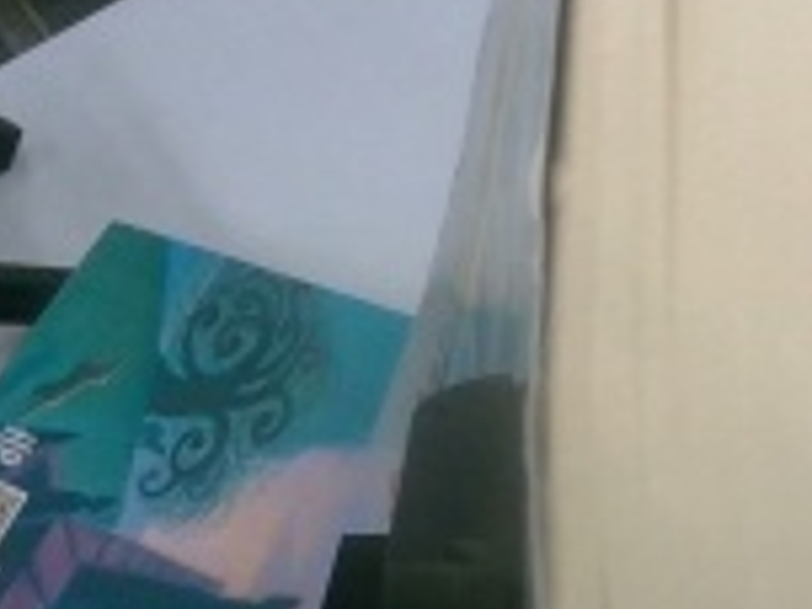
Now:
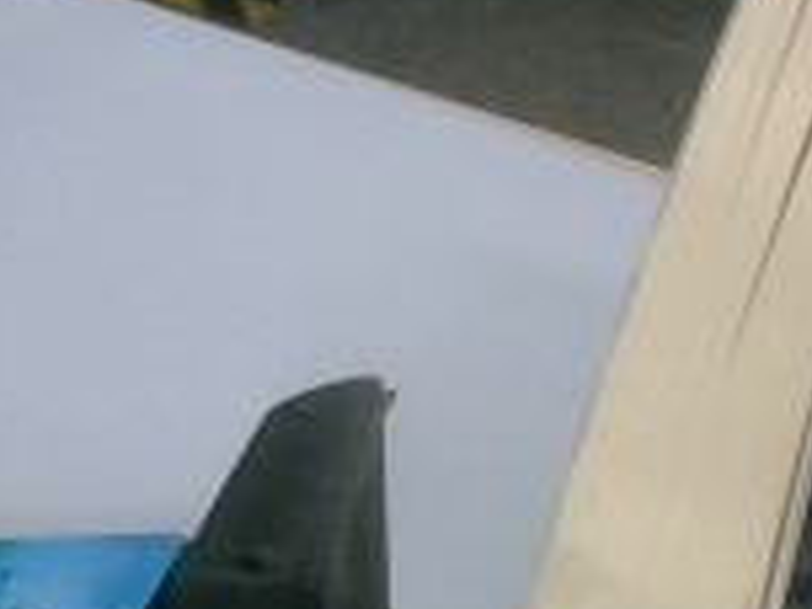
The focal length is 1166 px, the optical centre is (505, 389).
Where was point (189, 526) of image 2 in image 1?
hidden
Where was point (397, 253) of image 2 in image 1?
out of view
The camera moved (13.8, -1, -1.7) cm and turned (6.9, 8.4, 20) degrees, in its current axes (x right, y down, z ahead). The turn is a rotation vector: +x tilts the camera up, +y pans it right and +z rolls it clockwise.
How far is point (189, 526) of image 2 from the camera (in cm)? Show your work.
Match in image 1: hidden, so can't triangulate
Depth by eye ≈ 40.4 cm
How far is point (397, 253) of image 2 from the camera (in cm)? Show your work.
Match in image 1: out of view, so can't triangulate
Depth by eye ≈ 45.7 cm
